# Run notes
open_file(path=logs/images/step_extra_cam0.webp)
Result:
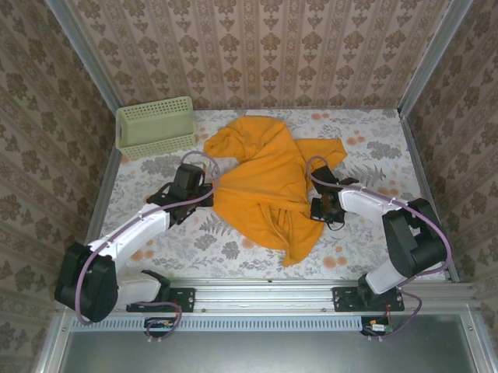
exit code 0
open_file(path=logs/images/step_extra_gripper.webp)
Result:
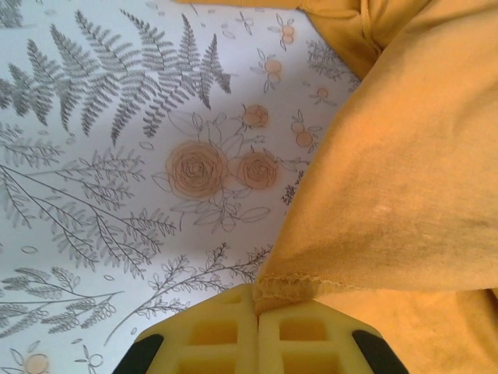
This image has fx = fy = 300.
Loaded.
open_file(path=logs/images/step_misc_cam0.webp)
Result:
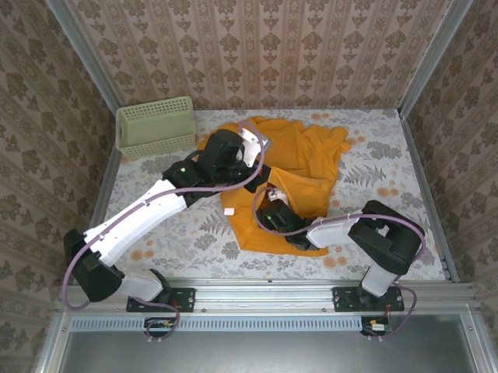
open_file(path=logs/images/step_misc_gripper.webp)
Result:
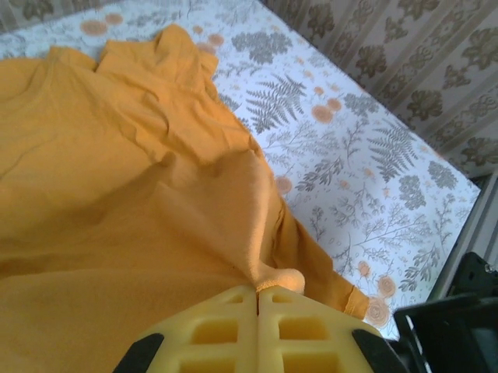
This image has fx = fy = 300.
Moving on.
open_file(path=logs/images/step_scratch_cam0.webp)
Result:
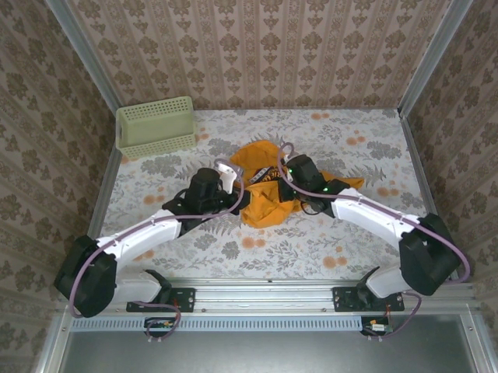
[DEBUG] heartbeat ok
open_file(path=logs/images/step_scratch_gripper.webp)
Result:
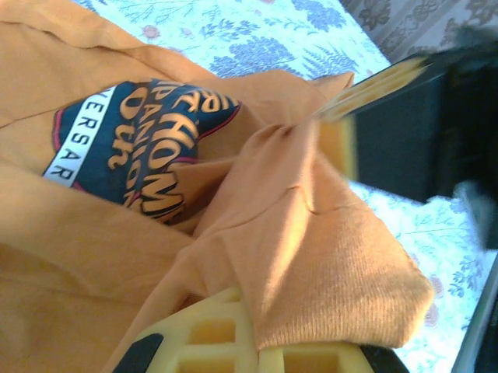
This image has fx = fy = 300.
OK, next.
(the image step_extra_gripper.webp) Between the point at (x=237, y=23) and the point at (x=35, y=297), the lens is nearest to the point at (x=35, y=297).
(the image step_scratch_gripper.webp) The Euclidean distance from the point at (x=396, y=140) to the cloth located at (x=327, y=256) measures 84 millimeters.
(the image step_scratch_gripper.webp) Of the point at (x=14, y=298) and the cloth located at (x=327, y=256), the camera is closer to the cloth located at (x=327, y=256).
